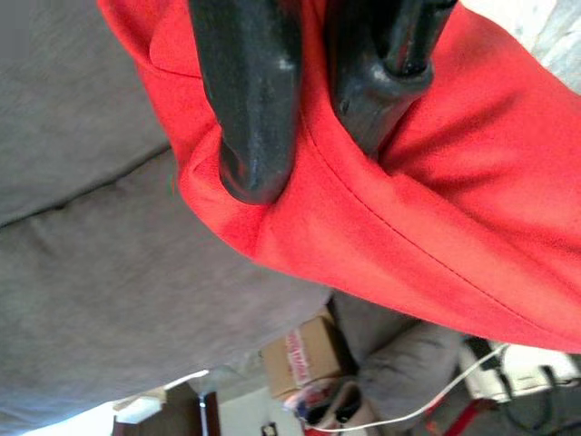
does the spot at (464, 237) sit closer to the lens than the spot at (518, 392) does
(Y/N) Y
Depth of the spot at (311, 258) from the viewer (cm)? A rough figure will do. about 8 centimetres
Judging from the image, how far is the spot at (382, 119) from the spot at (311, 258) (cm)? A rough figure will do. about 4 centimetres
